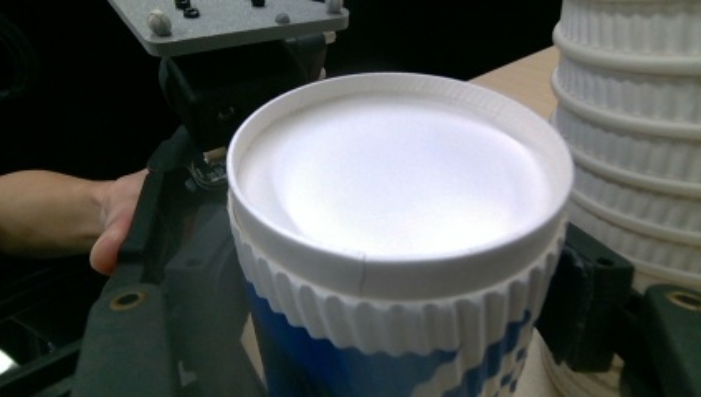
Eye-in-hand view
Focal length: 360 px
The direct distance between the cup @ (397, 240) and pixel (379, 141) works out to two centimetres.
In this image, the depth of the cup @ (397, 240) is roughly five centimetres.
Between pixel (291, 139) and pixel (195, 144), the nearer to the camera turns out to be pixel (291, 139).
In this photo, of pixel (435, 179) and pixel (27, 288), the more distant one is pixel (27, 288).
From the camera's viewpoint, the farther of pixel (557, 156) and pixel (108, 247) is pixel (108, 247).
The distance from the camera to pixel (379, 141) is seven centimetres.
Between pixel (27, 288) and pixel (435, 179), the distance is forty centimetres.
